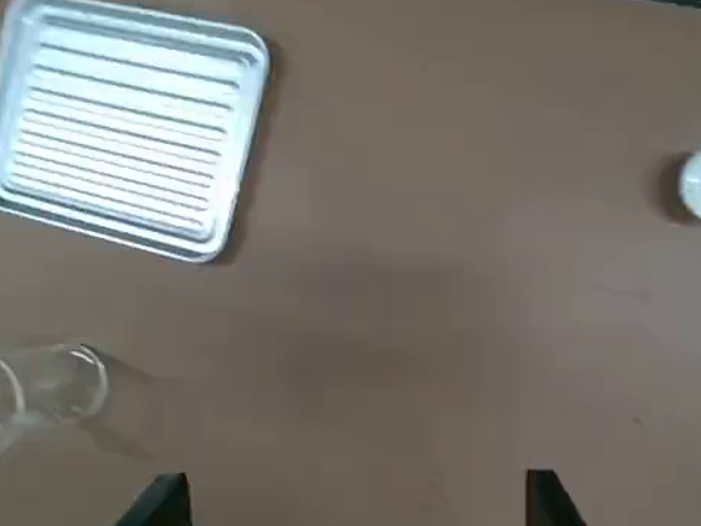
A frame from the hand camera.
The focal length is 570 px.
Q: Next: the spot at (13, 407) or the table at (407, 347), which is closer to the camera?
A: The table at (407, 347)
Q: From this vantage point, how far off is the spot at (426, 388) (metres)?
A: 0.443 m
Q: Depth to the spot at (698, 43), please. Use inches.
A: 15.8 in
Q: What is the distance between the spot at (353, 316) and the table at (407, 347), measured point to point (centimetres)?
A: 5.1 cm
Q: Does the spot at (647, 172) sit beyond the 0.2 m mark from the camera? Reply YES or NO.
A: YES
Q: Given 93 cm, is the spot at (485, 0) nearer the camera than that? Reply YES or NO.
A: YES
